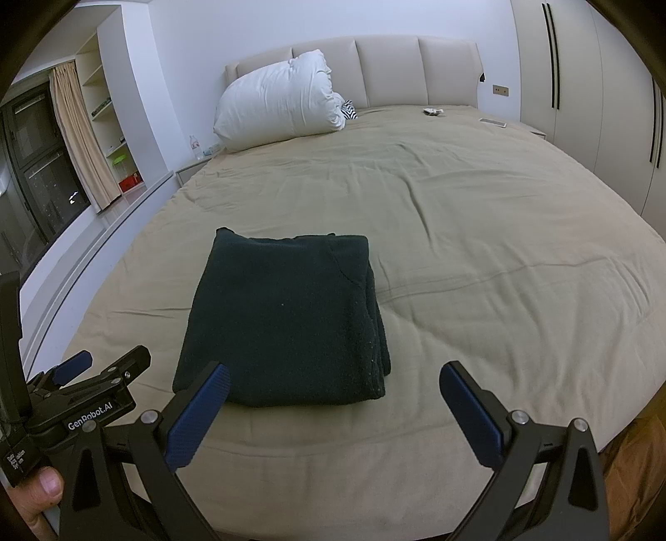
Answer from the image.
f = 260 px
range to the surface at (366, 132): 90.0 centimetres
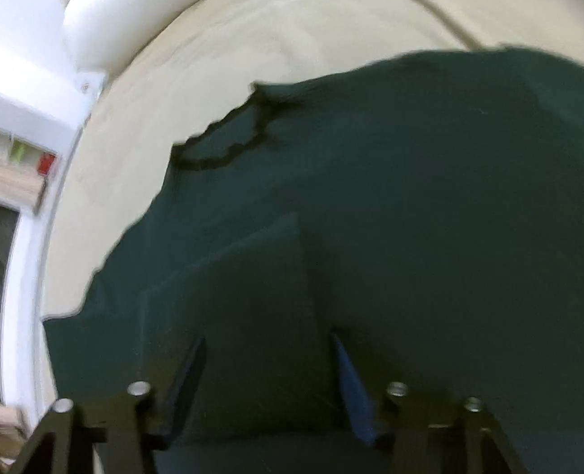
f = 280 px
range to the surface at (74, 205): 38.9 centimetres
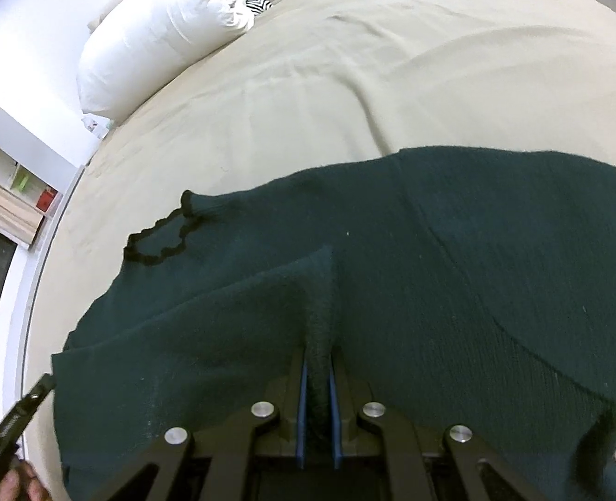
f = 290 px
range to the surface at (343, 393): 8.1 centimetres
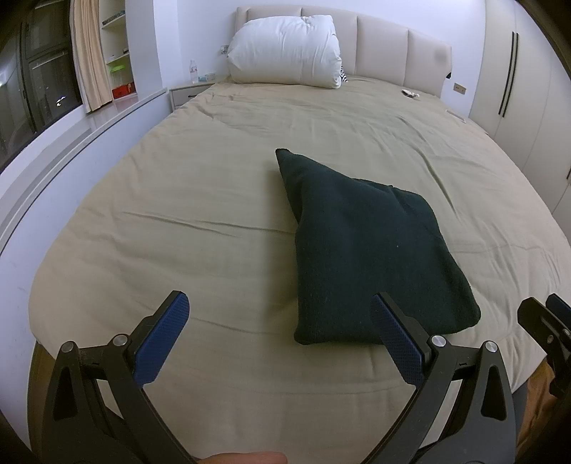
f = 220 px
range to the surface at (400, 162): 43.6 centimetres
